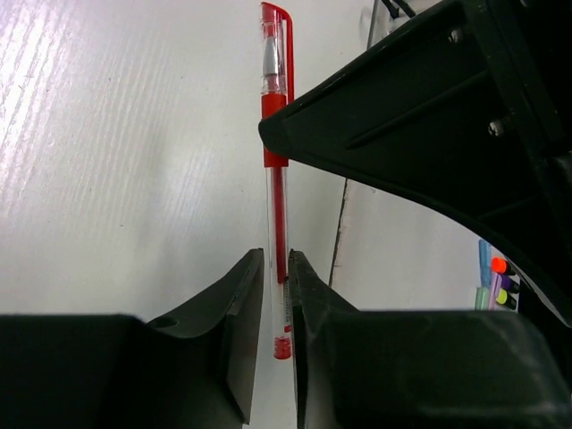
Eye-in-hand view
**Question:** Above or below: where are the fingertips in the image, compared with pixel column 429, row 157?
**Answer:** below

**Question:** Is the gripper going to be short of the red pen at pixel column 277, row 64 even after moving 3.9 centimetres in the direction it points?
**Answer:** yes

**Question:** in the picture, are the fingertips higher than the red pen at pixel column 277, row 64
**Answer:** no

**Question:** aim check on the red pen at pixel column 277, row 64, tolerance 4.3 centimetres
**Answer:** no

